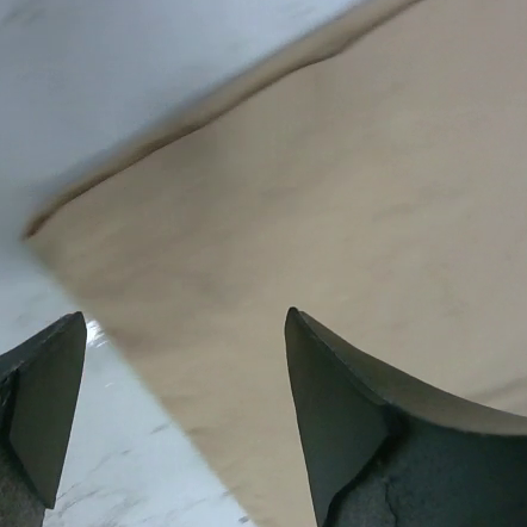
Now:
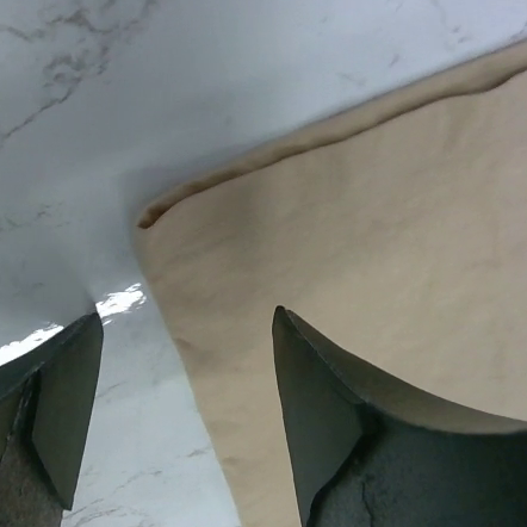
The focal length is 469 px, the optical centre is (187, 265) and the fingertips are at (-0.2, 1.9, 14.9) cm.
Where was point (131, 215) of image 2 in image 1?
[17, 229]
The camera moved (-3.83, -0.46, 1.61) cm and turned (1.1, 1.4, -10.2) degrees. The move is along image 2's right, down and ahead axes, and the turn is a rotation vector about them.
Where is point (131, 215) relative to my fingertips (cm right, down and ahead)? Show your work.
In image 1: (17, 229)
Lens distortion: small
Without the rotation = (17, 229) rotated by (-1.1, -1.4, 10.2) degrees = (13, 207)
Parallax in x = 13 - 131 = -118 px
Pixels from centre = 13 - 187 = -174 px
Depth = (focal length × move right - pixels from centre × move ahead) / parallax = (469 × (-3.83) - (-174) × 1.61) / (-118) = (-1796.27 - (-280.14)) / (-118) = -1516.13 / (-118) = 12.8 cm
Right of the camera = (x - centre x) × depth / focal length = (131 - 187) × 12.8 / 469 = -1.5 cm
Down from the camera = (y - centre y) × depth / focal length = (215 - 265) × 12.8 / 469 = -1.4 cm
Offset = (right, down, depth) - fingertips = (-1.5, -1.4, 12.8) - (-0.2, 1.9, 14.9) = (-1.3, -3.3, -2.1) cm
Between the fingers? no
